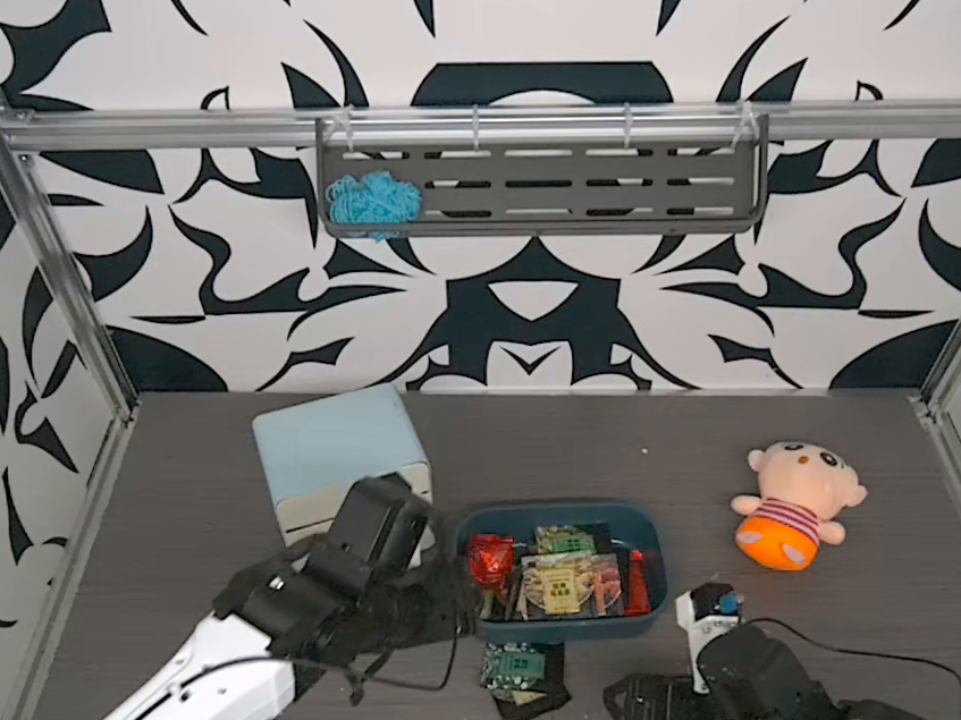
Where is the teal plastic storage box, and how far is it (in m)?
(530, 568), 0.975 m
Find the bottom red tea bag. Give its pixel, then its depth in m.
(637, 604), 0.988 m
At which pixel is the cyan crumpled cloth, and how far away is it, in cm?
(372, 203), 92.1 cm
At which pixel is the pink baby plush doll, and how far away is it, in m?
(804, 488), 1.025 m
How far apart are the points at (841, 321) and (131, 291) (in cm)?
95.2
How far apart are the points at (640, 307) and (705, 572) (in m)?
0.364
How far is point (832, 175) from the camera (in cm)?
100.7
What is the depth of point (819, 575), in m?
1.030
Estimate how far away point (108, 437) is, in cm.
124.7
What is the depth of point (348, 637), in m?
0.570
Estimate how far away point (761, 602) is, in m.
1.024
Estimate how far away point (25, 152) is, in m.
0.959
